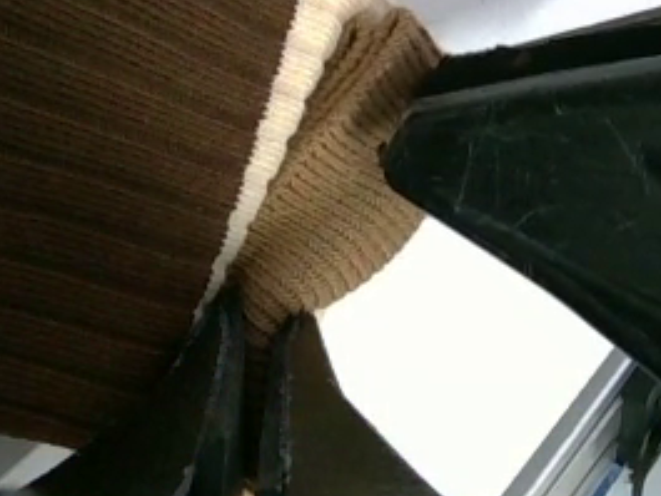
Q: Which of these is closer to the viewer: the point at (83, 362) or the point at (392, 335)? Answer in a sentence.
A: The point at (83, 362) is in front.
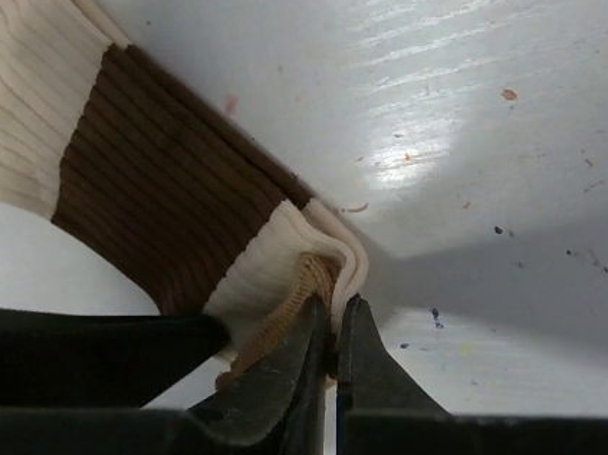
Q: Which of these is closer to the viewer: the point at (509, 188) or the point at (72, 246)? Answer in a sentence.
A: The point at (509, 188) is in front.
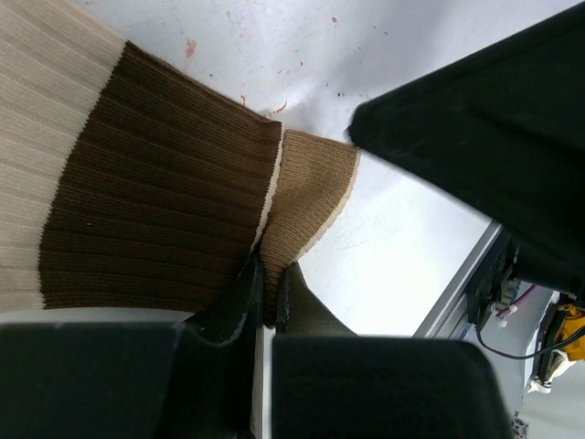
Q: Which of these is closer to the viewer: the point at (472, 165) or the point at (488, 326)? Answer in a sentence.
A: The point at (472, 165) is in front.
